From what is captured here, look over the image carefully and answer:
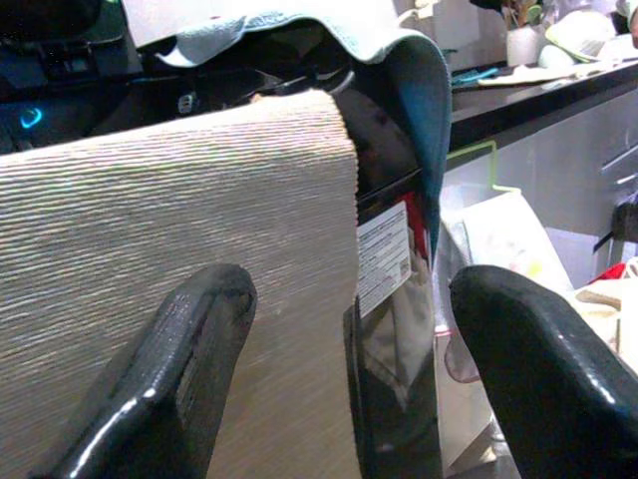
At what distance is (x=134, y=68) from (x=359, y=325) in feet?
1.446

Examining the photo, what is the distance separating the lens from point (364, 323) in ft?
0.722

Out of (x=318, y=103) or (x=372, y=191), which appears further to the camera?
(x=372, y=191)

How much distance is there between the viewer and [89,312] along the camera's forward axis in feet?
0.365

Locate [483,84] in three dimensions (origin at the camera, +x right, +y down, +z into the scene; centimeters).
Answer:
(42.7, -41.4, 106.2)

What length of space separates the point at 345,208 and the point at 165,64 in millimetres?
295

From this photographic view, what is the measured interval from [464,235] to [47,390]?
55.6 centimetres

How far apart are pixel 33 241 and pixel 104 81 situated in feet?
1.470

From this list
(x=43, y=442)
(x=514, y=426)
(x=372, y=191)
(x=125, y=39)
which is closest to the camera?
(x=514, y=426)

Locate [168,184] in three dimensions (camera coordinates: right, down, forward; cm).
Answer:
(-4.7, -1.7, 12.2)

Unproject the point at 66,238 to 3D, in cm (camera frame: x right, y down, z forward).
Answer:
(-6.8, -0.1, 10.6)

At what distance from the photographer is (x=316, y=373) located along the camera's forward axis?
0.600 feet

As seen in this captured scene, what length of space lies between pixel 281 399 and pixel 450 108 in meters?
0.180

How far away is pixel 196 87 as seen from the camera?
1.158 feet

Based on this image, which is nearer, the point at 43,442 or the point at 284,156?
the point at 43,442

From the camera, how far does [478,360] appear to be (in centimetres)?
9.4

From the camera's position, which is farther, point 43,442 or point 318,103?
point 318,103

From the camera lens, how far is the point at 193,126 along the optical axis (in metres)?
0.133

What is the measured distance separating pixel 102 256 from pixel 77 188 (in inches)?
0.77

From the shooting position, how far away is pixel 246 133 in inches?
5.60

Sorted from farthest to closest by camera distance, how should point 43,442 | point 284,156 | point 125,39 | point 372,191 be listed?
point 125,39 > point 372,191 > point 284,156 > point 43,442

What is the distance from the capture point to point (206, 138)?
0.133m

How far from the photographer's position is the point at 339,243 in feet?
0.571
